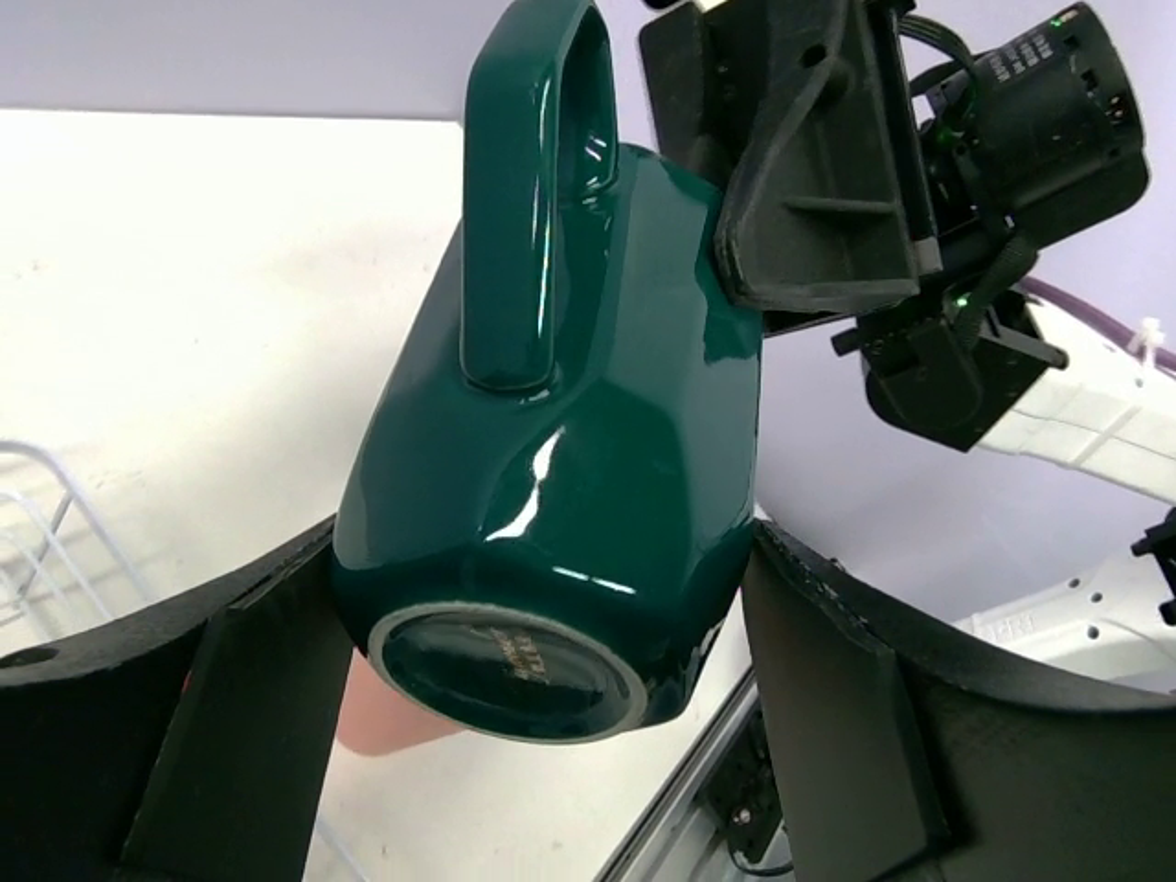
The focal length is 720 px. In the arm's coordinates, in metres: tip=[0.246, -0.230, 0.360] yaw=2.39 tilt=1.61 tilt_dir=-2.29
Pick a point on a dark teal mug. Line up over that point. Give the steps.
Dark teal mug: at (544, 524)
Where the gripper would land: (557, 531)
Gap right in the picture ≈ -0.021 m
Gap up in the picture ≈ -0.027 m
Picture right, in the arm's axes = (cos(yaw), sin(yaw)) = (cos(2.39), sin(2.39)) = (-0.731, 0.683)
Picture up, in the arm's axes = (-sin(yaw), cos(yaw)) = (-0.683, -0.731)
Move = gap right · picture right + gap up · picture up = -0.021 · (-0.731, 0.683) + (-0.027) · (-0.683, -0.731) = (0.034, 0.005) m
New position = tip + move = (0.246, -0.230) + (0.034, 0.005) = (0.280, -0.225) m
Distance to move = √(0.034² + 0.005²) = 0.034 m
Lined up before the move (within 0.02 m)? 0.034 ≥ 0.02, so no
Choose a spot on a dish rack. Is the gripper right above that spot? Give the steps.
Dish rack: at (67, 577)
Where the gripper would land: (557, 531)
Gap right in the picture ≈ -0.113 m
Gap up in the picture ≈ 0.122 m (measured parallel to the ground, though from here the point appears below the landing spot)
Picture right, in the arm's axes = (cos(yaw), sin(yaw)) = (cos(2.39), sin(2.39)) = (-0.731, 0.683)
Picture up, in the arm's axes = (-sin(yaw), cos(yaw)) = (-0.683, -0.731)
Move = gap right · picture right + gap up · picture up = -0.113 · (-0.731, 0.683) + 0.122 · (-0.683, -0.731) = (-0.001, -0.166) m
New position = tip + move = (0.246, -0.230) + (-0.001, -0.166) = (0.245, -0.396) m
Distance to move = √((-0.001)² + (-0.166)²) = 0.166 m
Lined up (within 0.02 m)? 0.166 ≥ 0.02, so no
